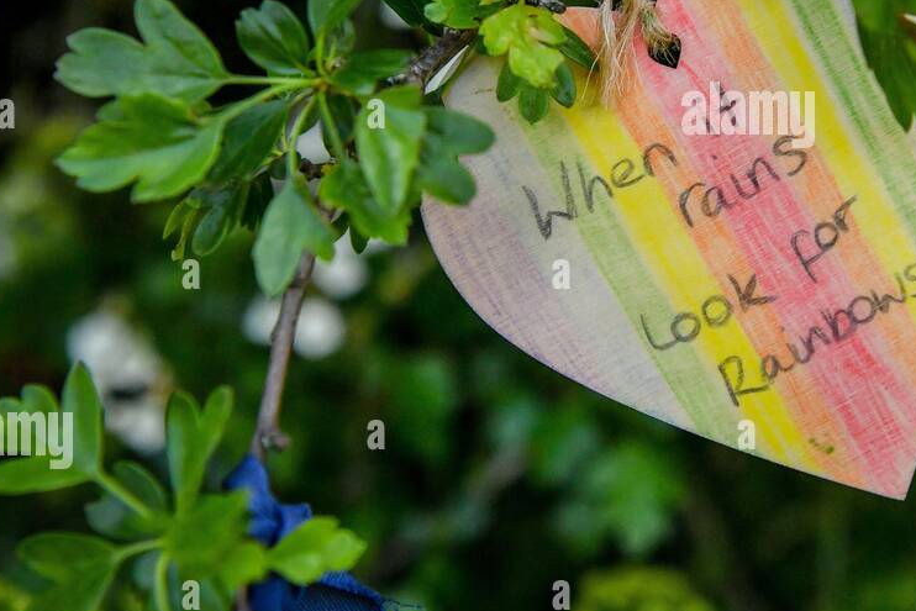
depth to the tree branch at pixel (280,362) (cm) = 31.7
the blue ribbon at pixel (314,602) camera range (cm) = 33.4
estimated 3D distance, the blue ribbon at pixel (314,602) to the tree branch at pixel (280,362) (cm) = 4.3
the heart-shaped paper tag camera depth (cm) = 33.9
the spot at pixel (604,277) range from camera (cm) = 33.8
